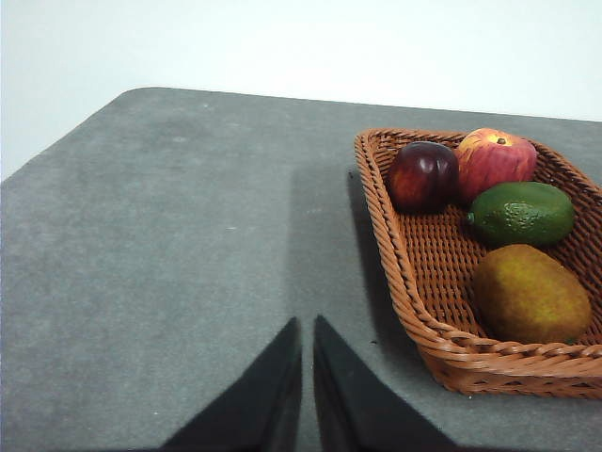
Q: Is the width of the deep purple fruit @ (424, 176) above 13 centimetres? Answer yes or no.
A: No.
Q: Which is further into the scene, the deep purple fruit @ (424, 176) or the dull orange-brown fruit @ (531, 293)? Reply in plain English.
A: Given the deep purple fruit @ (424, 176) and the dull orange-brown fruit @ (531, 293), the farther one from the lens is the deep purple fruit.
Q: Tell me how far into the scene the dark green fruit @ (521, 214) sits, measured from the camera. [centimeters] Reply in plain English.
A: The range from the camera to the dark green fruit @ (521, 214) is 32.8 centimetres.
